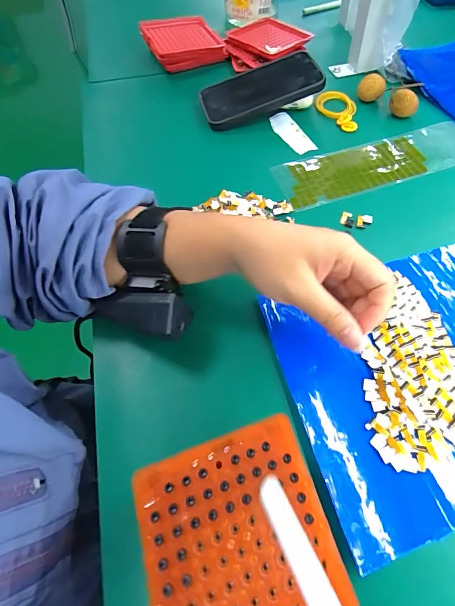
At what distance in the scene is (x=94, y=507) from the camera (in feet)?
0.97

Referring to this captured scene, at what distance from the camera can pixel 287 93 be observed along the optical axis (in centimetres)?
40.9

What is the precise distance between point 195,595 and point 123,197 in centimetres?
24.6

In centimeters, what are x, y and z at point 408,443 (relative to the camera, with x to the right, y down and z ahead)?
(12.9, 9.7, 26.1)

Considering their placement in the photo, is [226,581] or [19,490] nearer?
[226,581]

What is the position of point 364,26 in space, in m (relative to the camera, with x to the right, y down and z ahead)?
(0.187, -0.383, 0.425)

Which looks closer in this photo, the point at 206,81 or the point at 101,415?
the point at 101,415

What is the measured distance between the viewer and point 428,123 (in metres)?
0.42

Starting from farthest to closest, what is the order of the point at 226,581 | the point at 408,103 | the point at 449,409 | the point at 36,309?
the point at 408,103 > the point at 36,309 > the point at 449,409 > the point at 226,581

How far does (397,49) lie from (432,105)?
105mm

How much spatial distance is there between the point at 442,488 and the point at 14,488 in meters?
0.27

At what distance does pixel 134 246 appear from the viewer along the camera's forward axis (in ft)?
0.87

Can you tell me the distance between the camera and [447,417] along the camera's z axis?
0.876 ft

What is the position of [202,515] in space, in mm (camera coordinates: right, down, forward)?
(-10, 98, 192)

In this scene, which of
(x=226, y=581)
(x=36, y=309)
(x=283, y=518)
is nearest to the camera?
(x=283, y=518)

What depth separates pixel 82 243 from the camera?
267mm

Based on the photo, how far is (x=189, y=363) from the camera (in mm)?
309

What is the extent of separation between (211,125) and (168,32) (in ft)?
0.81

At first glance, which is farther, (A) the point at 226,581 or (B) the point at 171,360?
(B) the point at 171,360

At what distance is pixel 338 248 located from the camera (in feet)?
0.73

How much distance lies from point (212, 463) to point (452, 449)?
179 mm

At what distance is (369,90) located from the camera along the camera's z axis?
0.43 meters

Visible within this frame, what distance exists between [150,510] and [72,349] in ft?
1.19
